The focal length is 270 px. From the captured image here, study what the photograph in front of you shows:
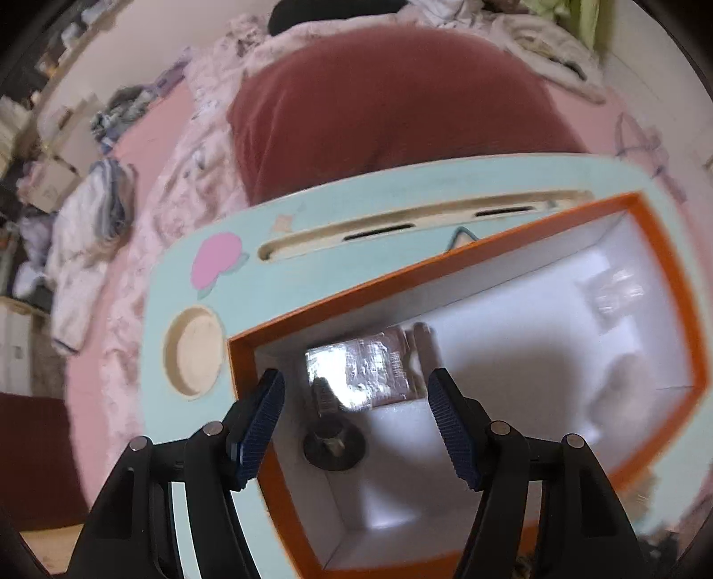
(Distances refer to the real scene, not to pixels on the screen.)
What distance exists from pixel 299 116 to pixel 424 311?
7.13 inches

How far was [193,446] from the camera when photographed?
0.060 meters

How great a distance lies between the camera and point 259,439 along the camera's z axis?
8.0cm

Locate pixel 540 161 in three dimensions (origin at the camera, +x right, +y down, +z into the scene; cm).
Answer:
(15.9, -12.4, 17.5)

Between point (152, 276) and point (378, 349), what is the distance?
0.259 meters

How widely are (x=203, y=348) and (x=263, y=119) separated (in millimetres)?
205

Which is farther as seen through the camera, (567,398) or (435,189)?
(435,189)

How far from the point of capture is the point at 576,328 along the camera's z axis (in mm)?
135

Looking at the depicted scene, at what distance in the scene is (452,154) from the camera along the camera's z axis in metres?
0.195

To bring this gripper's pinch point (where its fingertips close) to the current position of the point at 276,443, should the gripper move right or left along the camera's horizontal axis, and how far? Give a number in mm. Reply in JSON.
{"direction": "left", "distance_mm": 38}

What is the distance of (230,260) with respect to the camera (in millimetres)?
213

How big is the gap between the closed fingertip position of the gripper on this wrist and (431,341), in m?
0.052

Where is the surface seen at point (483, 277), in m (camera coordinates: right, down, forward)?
(0.067, -0.014, 0.135)

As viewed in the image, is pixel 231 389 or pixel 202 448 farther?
pixel 231 389

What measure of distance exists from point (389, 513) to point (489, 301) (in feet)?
0.481

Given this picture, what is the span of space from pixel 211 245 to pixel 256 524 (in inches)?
9.43

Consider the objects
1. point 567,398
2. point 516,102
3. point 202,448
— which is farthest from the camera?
point 516,102

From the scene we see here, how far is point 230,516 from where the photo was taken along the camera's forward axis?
4.2cm

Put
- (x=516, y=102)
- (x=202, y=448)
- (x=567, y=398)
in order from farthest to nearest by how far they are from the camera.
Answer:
1. (x=516, y=102)
2. (x=567, y=398)
3. (x=202, y=448)

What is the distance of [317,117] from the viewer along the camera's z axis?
7.18 inches

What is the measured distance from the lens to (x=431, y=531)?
12.3 cm

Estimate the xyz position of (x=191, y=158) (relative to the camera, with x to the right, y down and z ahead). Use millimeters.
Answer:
(-289, -253, 367)

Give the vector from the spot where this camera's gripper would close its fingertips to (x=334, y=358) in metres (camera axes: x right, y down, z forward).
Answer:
(-0.011, -0.007, 0.008)

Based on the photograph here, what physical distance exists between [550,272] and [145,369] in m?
0.349

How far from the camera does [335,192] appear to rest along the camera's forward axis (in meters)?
0.207

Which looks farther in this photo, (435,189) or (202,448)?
(435,189)

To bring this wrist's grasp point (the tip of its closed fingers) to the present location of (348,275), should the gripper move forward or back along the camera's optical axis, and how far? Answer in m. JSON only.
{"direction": "forward", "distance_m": 0.054}
